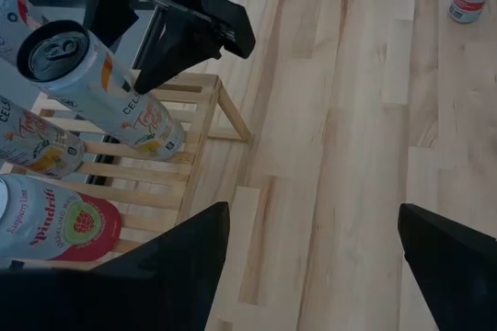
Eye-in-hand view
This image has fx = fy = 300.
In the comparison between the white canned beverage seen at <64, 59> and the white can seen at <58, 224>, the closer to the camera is the white canned beverage.
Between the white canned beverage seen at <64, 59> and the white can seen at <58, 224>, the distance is 135 mm.
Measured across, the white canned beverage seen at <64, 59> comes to 49 mm.
